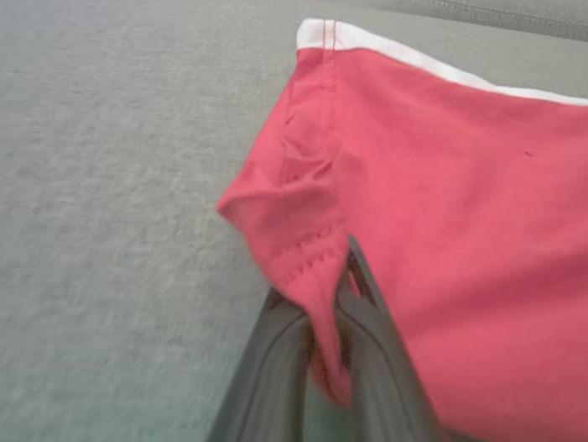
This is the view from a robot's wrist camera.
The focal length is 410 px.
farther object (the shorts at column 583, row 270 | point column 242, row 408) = the shorts at column 583, row 270
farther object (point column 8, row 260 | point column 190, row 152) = point column 190, row 152
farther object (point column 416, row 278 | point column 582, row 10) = point column 582, row 10
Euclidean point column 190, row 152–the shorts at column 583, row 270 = 13 cm
